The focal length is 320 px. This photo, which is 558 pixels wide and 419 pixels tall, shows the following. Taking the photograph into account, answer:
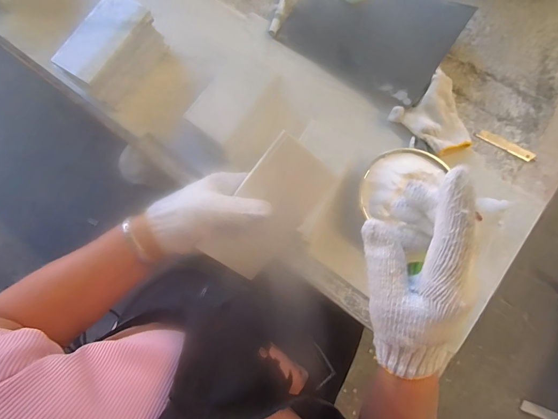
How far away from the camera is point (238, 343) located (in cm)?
28.5

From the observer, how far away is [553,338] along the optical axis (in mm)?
1176

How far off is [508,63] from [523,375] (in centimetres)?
117.3

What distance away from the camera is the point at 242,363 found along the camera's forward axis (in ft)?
0.891

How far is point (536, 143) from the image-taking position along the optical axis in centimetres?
56.9

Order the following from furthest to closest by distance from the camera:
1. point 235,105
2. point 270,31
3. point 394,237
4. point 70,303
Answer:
point 270,31 > point 235,105 > point 70,303 > point 394,237

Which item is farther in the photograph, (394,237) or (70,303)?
(70,303)

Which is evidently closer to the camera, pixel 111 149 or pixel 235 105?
pixel 235 105

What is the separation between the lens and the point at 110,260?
1.042 feet

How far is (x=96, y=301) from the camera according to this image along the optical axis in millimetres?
329

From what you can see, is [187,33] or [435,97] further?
[187,33]

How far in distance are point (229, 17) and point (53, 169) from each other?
138.0 cm

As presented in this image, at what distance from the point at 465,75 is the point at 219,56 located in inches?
17.74

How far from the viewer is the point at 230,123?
1.596 feet

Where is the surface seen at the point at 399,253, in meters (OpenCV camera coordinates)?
(0.085, 0.031, 0.229)

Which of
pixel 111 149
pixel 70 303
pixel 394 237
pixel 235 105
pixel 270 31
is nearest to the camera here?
pixel 394 237

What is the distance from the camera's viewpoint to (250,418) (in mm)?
241

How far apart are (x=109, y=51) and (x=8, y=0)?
11.94 inches

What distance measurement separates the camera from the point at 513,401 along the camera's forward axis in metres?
1.210

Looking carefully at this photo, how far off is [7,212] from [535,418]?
2.315m

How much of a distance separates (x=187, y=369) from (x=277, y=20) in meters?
0.590

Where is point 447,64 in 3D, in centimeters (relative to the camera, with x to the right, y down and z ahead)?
(30.6, -26.4, 59.2)

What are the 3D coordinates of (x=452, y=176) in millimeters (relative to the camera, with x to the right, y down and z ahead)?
(267, -52, 503)
